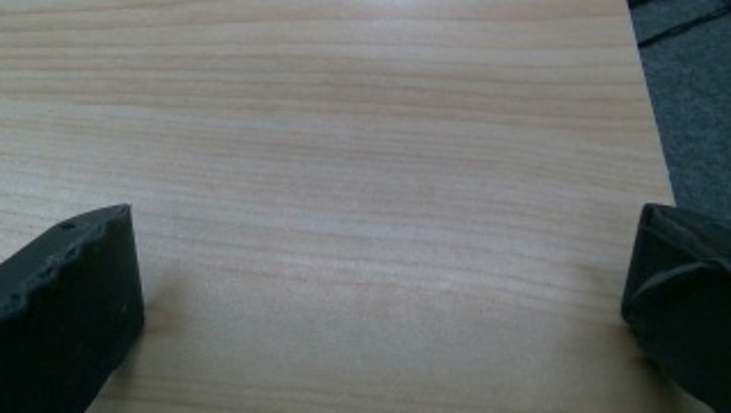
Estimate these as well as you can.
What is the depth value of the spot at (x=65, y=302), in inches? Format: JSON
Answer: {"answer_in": 2.5}
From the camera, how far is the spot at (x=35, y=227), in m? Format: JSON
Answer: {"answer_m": 0.100}
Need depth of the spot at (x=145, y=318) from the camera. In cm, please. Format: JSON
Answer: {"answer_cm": 9.4}
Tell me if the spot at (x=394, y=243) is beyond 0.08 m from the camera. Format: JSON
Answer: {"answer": true}
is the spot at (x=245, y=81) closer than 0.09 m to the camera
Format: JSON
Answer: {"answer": false}
